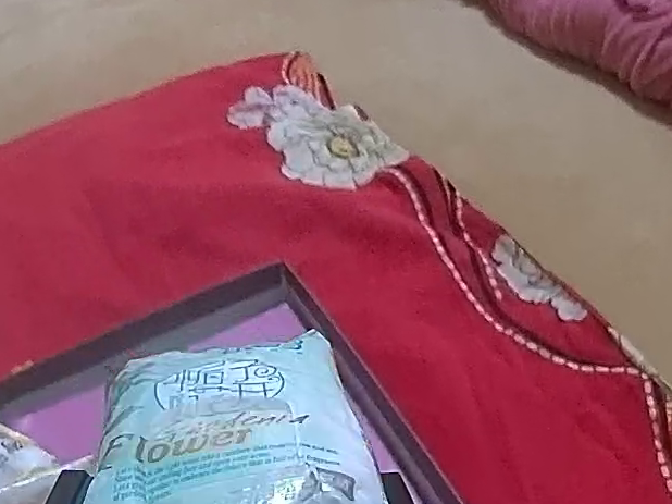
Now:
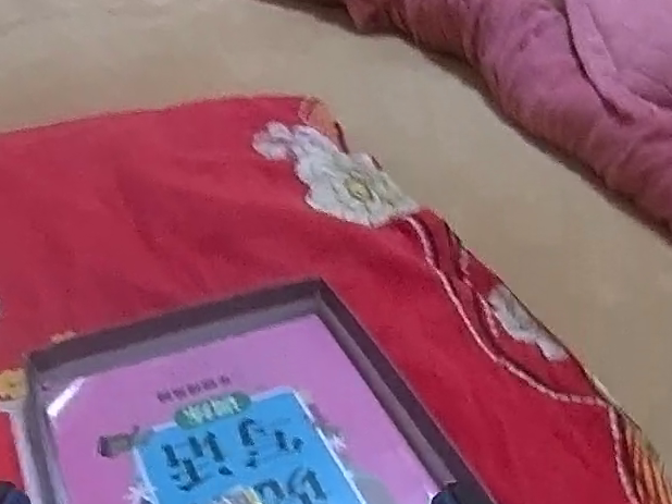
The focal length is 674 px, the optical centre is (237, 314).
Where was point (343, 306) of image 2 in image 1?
[306, 292]
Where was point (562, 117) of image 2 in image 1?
[571, 21]
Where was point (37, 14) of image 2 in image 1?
[26, 21]
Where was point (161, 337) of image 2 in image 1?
[112, 358]
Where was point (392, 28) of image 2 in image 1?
out of view
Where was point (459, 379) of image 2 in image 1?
[452, 362]
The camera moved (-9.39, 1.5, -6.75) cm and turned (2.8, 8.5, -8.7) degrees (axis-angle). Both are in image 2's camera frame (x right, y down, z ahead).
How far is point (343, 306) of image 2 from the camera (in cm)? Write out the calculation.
Match in image 1: (306, 292)
Lens distortion: small
Corrected for the turn = (306, 292) rotated by (-2.8, -8.5, 8.7) degrees = (206, 328)
Shift in x = 206 - 343 = -137 px
Pixels from centre = 206 - 237 = -31 px
Depth = (focal length * move right - pixels from centre * move ahead) / shift = (674 * (-9.39) - (-31) * (-6.75)) / (-137) = (-6328.86 - 209.25) / (-137) = -6538.11 / (-137) = 47.7 cm
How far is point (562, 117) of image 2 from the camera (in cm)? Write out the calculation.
Match in image 1: (571, 21)
Lens distortion: too large to triangulate
Depth ≈ 68.5 cm
